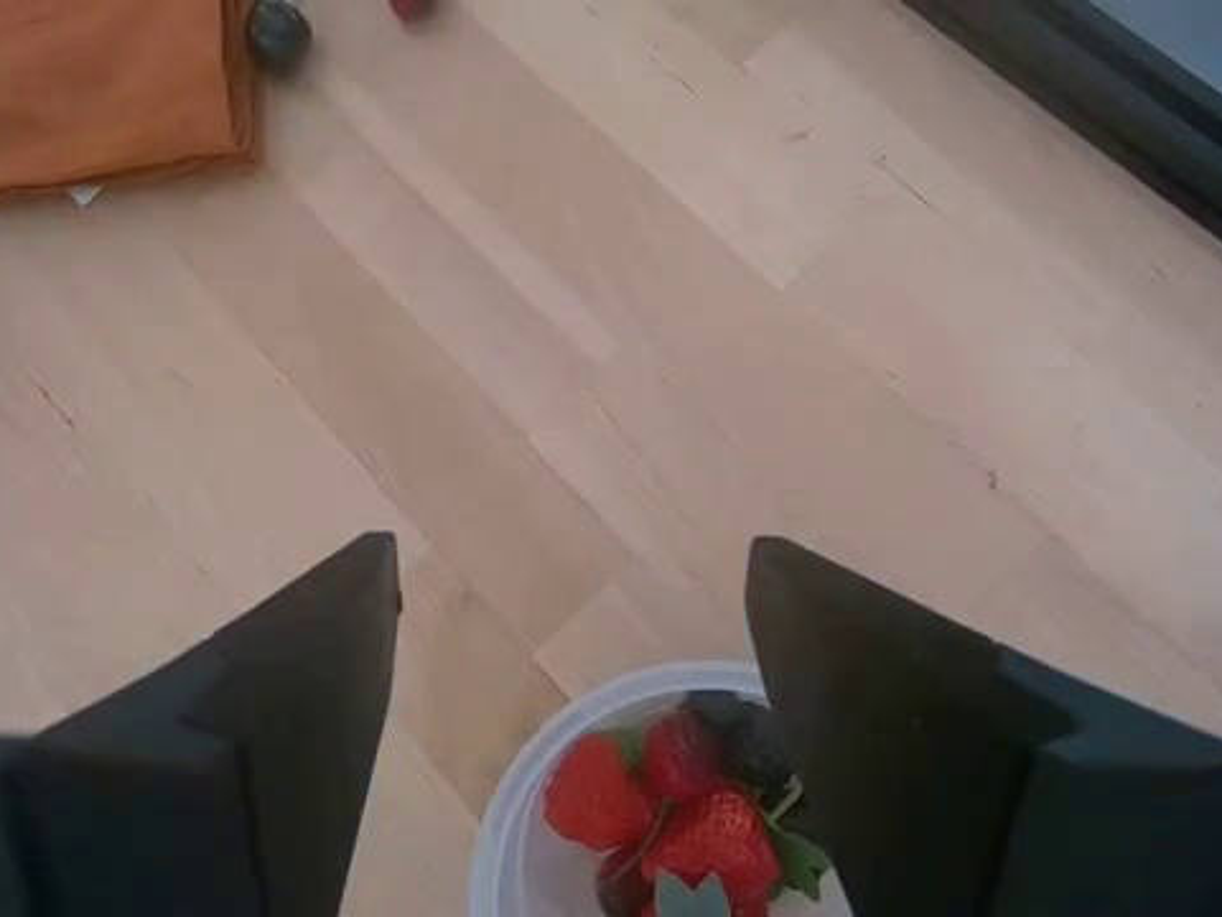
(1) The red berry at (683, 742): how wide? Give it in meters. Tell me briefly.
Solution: The estimated width of the red berry at (683, 742) is 0.02 m.
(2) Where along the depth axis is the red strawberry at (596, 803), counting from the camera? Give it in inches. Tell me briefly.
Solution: The red strawberry at (596, 803) sits 8 in from the camera.
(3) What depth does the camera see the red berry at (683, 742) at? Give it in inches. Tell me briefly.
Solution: Along the camera's viewing axis, the red berry at (683, 742) is 8 in out.
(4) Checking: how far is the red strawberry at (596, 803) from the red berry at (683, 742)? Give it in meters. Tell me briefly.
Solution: Between the red strawberry at (596, 803) and the red berry at (683, 742), the distance is 0.03 m.
